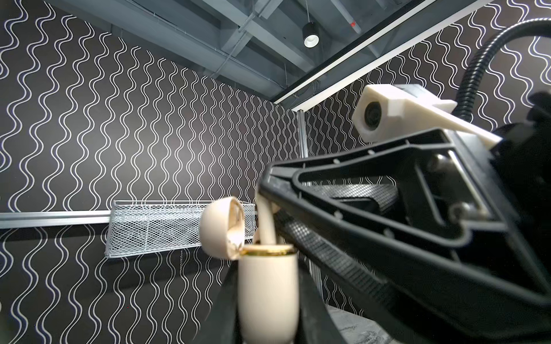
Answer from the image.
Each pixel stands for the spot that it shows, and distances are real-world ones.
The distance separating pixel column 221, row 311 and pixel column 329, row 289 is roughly one thousand forty-five millimetres.
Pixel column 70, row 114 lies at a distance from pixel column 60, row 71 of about one hundred fifteen millimetres.
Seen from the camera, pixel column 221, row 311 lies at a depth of sixty-five millimetres.
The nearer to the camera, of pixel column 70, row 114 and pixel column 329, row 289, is pixel column 70, row 114.
